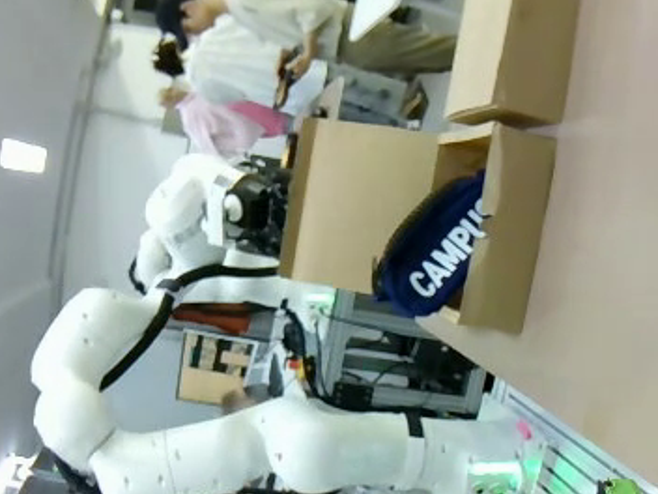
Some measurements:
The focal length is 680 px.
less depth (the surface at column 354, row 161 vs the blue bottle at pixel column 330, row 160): can't see any blue bottle
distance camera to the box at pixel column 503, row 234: 77.9 centimeters
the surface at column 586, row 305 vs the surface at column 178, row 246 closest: the surface at column 586, row 305
